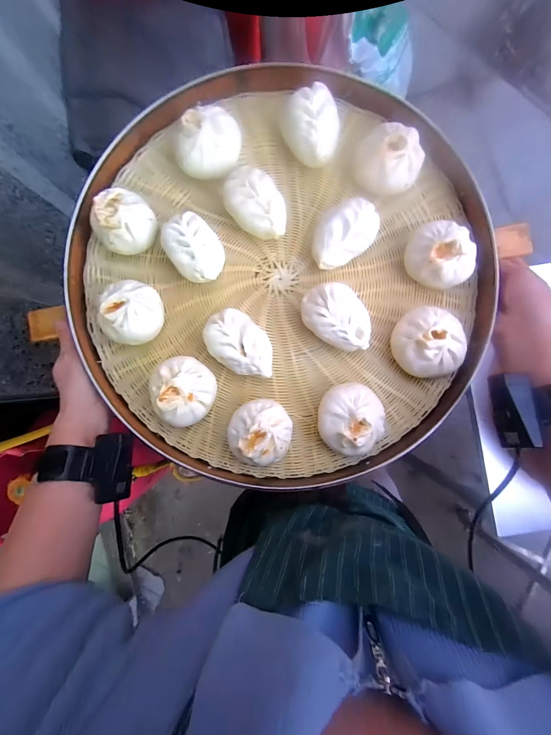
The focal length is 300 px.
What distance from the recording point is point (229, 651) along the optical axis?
0.529 feet

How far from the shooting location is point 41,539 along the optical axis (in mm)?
280

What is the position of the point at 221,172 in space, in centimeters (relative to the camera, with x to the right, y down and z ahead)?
(-6.5, -23.4, 36.3)

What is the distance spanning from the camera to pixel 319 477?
0.36 metres

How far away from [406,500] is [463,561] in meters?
0.27

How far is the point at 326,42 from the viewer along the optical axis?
3.364 feet

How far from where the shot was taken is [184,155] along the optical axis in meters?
0.35

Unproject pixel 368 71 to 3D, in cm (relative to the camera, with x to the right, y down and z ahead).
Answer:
(31.1, -99.4, 101.4)

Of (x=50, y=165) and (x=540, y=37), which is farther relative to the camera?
(x=540, y=37)

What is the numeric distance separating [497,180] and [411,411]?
144.0 centimetres

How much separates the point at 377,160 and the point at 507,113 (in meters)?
1.79

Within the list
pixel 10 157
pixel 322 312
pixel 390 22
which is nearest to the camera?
pixel 322 312

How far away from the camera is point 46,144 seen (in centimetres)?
63.4

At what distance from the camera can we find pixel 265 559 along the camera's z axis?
0.24 m

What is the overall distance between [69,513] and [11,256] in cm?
48.0

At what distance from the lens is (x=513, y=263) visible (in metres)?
0.36

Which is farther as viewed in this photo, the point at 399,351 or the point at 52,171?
the point at 52,171

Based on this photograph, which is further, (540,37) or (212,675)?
(540,37)

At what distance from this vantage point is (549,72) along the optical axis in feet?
4.35

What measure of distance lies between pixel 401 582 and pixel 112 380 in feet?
1.15

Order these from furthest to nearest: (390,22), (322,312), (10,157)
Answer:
(390,22), (10,157), (322,312)

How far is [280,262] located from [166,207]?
0.16m

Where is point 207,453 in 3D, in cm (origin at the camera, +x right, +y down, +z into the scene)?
(-8.2, 10.4, 36.6)
